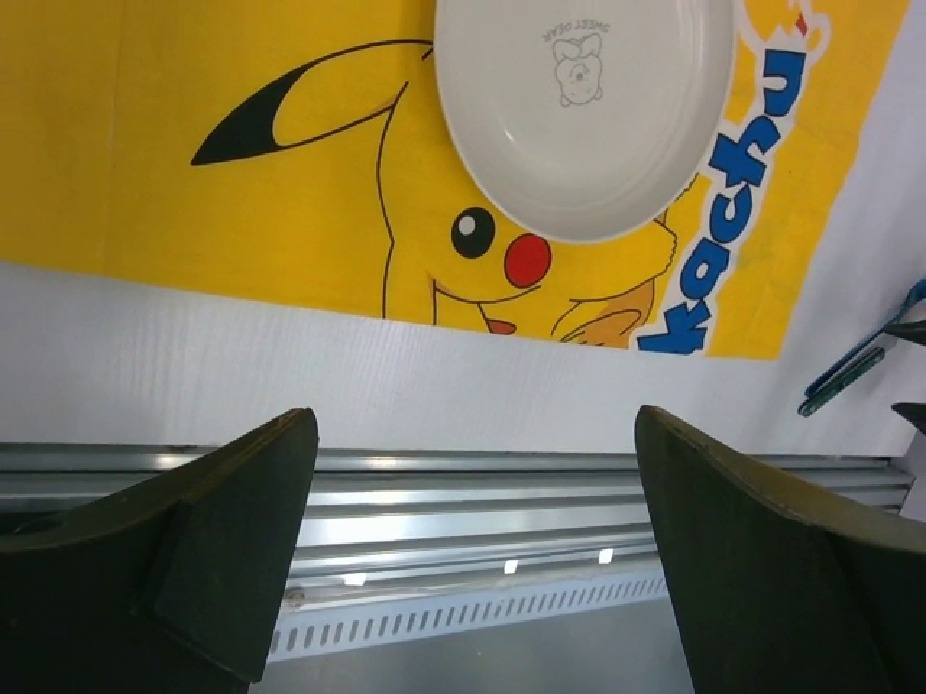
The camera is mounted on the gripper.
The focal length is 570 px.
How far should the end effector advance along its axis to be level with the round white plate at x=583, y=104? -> Roughly 24.2 centimetres ahead of the tips.
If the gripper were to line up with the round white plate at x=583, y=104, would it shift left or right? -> Should be right.
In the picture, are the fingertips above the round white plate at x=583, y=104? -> No.
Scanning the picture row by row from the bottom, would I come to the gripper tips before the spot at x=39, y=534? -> No.
